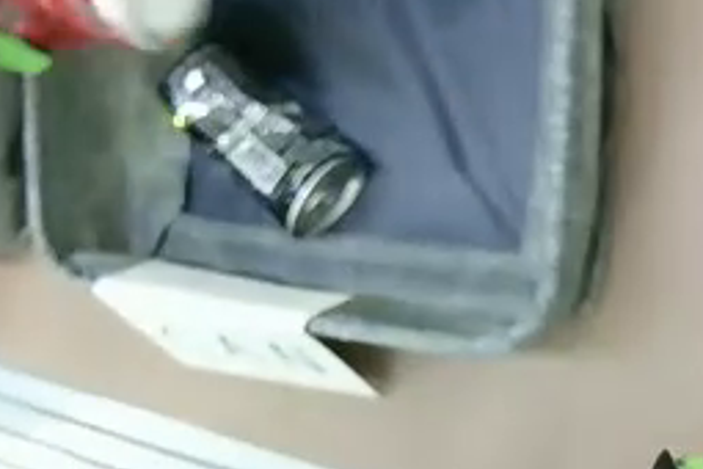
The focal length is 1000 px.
Prompt: From this photo, how wide is the black can seen at 293,158? Roughly is fine. Write numbers in words.
Response: five centimetres

